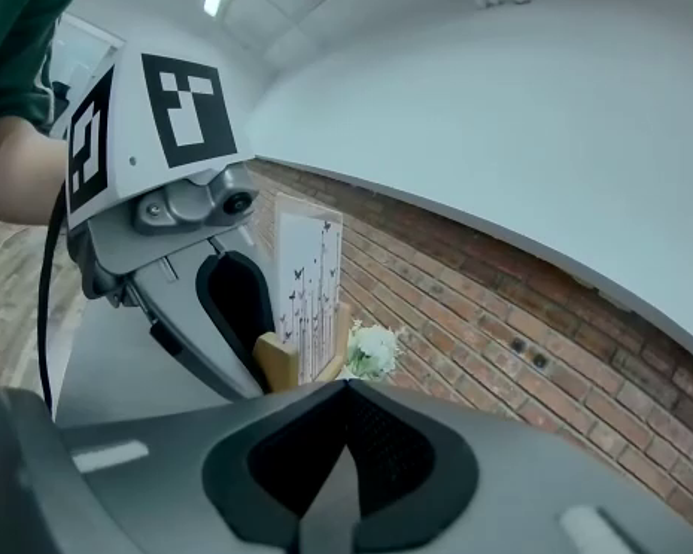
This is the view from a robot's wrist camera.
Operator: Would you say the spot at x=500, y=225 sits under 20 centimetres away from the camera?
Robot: no
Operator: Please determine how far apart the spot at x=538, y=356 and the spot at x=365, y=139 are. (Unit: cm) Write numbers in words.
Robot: one hundred seven centimetres
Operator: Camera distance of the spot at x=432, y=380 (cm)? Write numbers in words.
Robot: sixty-four centimetres
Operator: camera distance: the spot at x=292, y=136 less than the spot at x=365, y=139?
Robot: no
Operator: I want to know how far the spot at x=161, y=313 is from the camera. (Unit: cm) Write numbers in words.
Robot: nine centimetres
